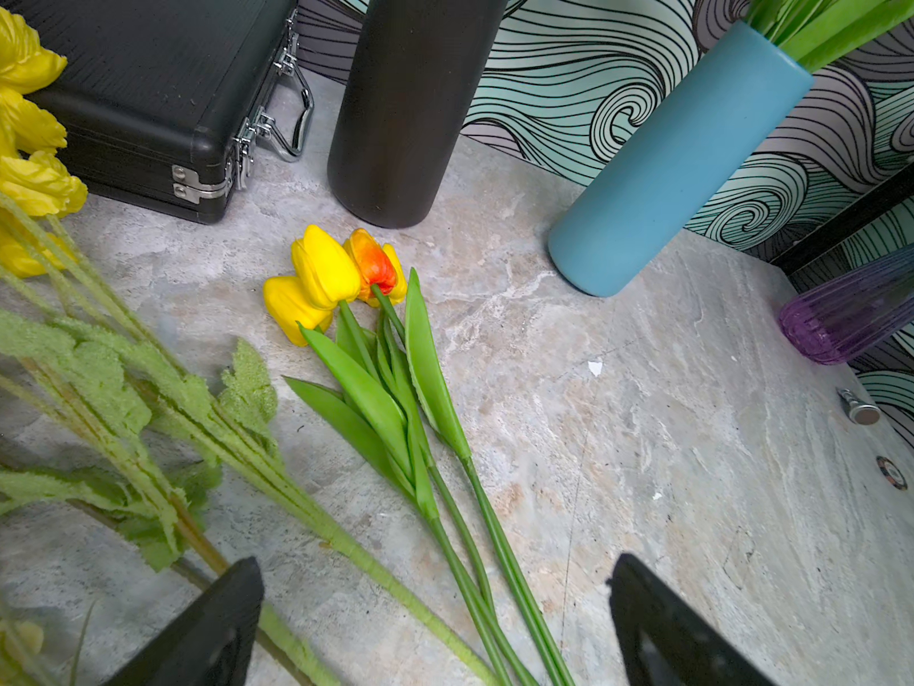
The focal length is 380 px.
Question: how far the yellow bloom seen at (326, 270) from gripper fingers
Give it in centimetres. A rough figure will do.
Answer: It's 17 centimetres.

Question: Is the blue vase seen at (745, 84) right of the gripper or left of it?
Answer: That's right.

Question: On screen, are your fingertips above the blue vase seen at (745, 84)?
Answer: No.

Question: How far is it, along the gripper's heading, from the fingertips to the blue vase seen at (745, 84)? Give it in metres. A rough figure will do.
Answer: 0.26 metres in the pointing direction.

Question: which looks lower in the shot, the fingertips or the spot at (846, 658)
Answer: In the shot, the spot at (846, 658) appears lower than the fingertips.

